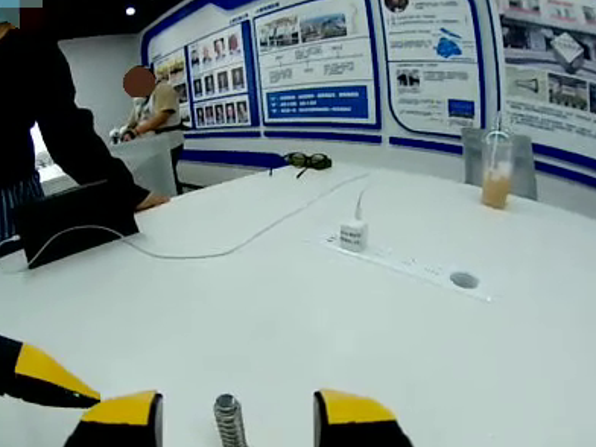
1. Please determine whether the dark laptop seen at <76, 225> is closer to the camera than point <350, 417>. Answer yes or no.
no
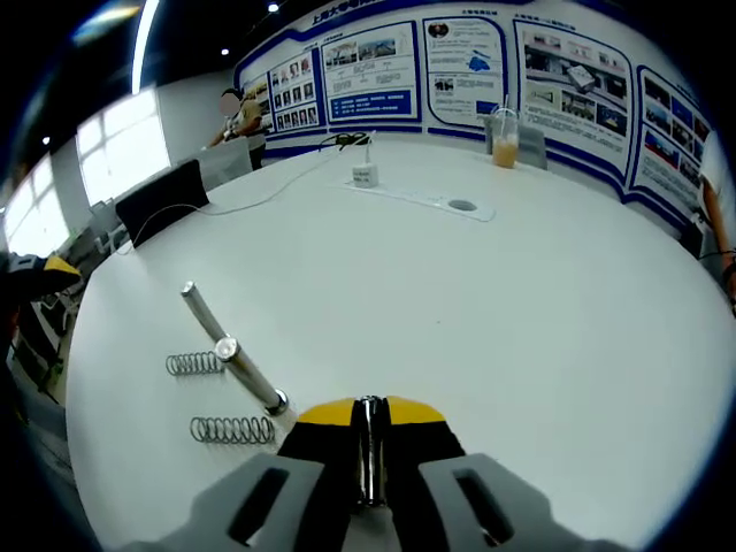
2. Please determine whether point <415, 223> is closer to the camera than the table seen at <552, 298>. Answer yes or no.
no
